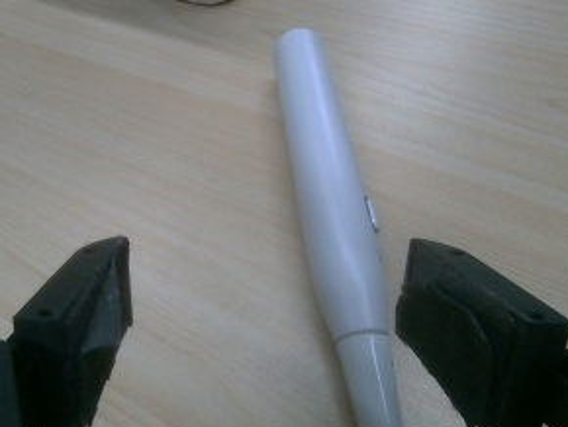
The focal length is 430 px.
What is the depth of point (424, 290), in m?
0.088
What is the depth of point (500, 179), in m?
0.174
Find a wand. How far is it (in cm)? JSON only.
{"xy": [331, 206], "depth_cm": 15.5}
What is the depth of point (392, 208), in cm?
17.1
